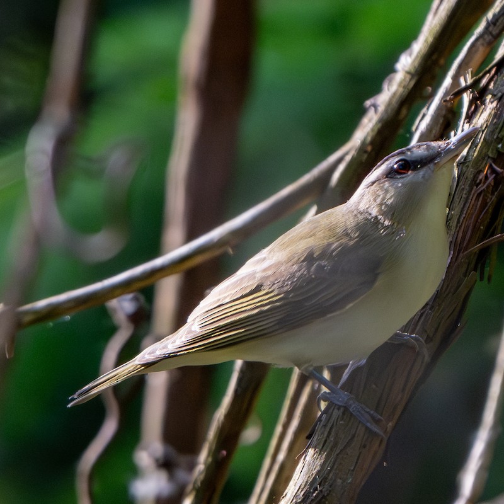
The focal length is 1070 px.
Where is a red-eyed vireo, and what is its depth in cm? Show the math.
Position in the image: (326, 279)
Opposite edges: (72, 402), (477, 128)
Span in pixels = sqrt((477 - 72)**2 + (402 - 128)**2) = 489 px
Actual span ~ 13.0 cm
Depth = focal length * actual span / span in pixels = 1070 * 13.0 / 489 = 28.4 cm
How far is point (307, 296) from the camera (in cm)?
28.3
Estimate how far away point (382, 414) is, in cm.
26.1
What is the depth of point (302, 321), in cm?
28.2
